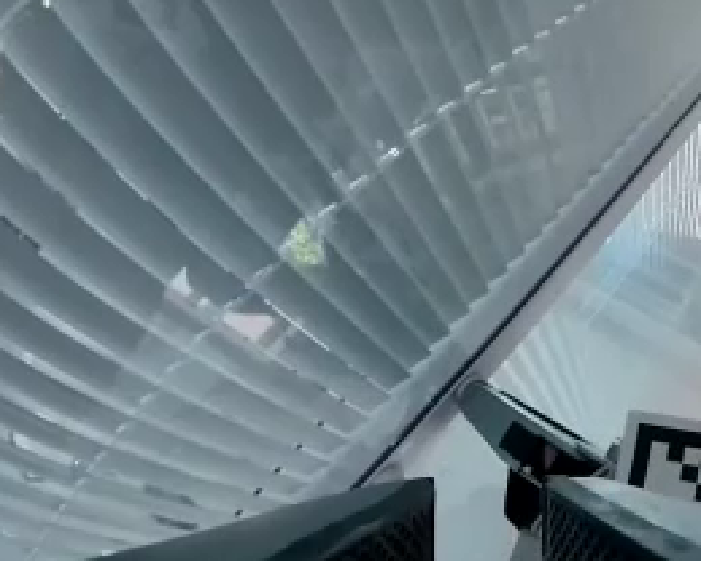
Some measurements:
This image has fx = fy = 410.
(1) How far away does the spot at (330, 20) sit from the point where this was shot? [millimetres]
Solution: 157 millimetres
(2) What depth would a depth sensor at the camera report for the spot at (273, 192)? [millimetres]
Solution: 184 millimetres
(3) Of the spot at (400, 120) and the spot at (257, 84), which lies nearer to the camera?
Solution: the spot at (257, 84)
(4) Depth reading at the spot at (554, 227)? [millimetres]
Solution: 284 millimetres
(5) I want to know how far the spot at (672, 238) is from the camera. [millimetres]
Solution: 451 millimetres
